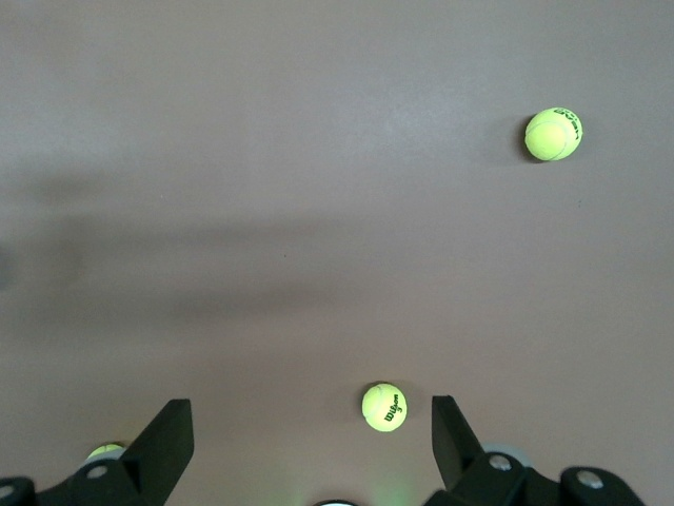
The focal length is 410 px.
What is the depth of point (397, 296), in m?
0.615
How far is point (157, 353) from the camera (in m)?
0.646
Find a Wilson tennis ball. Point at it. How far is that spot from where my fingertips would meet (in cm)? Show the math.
Where the fingertips would meet: pixel (312, 403), depth: about 16.4 cm
Wilson tennis ball: pixel (383, 408), depth: about 59.7 cm
Ahead = object depth - fingertip depth = 59.7 - 16.4 = 43.3 cm
Right of the fingertips: about 7.6 cm
Down from the fingertips: about 16.6 cm
Straight-line distance = sqrt(ahead^2 + right^2 + down^2) = sqrt(43.3^2 + 7.6^2 + 16.6^2) = 47.0 cm
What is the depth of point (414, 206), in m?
0.586
